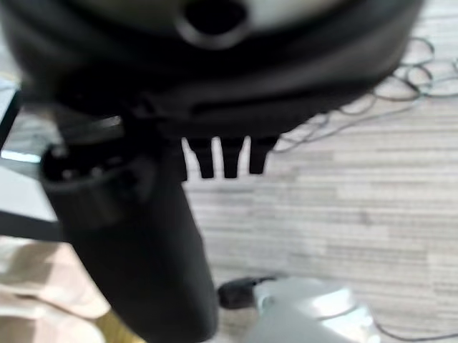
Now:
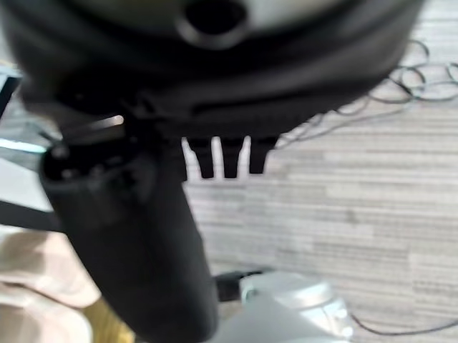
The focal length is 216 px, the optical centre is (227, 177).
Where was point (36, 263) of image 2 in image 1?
[46, 274]
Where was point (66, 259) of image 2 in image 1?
[77, 269]
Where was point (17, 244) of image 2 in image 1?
[28, 255]
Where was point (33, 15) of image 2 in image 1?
on the gripper
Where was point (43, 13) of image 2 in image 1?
on the gripper
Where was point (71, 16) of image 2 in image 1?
on the gripper
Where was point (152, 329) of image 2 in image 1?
on the gripper
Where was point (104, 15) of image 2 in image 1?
on the gripper
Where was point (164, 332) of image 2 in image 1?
on the gripper
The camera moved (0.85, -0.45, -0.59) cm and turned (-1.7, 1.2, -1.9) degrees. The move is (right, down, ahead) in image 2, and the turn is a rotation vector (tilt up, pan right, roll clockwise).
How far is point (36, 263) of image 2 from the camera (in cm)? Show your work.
Match in image 1: (46, 274)
Lens distortion: small
Without the rotation = (46, 274) rotated by (1.7, -1.2, 1.9) degrees = (37, 262)
Shift in x = 37 - 36 = 1 px, too small to triangulate
Depth by eye: about 28.8 cm
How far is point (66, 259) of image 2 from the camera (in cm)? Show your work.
Match in image 1: (77, 269)
Lens distortion: small
Without the rotation = (77, 269) rotated by (1.7, -1.2, 1.9) degrees = (69, 258)
Shift in x = 69 - 66 = 3 px, too small to triangulate
Depth by eye: about 28.5 cm
